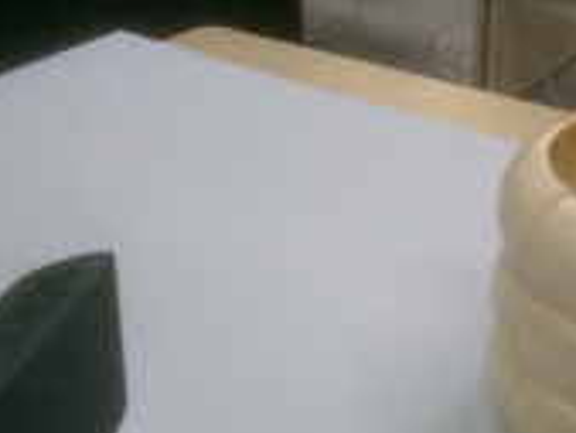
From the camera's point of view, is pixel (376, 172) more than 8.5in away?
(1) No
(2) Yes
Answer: 2
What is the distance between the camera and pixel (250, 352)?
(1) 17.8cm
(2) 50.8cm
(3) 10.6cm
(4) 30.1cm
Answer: 4
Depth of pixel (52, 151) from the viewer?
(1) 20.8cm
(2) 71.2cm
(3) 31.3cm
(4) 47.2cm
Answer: 4
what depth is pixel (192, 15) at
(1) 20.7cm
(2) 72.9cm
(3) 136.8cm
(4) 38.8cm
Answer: 3
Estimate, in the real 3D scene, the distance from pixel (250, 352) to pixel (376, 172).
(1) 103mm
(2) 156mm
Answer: 2
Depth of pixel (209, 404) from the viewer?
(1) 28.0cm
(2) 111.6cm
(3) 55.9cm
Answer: 1
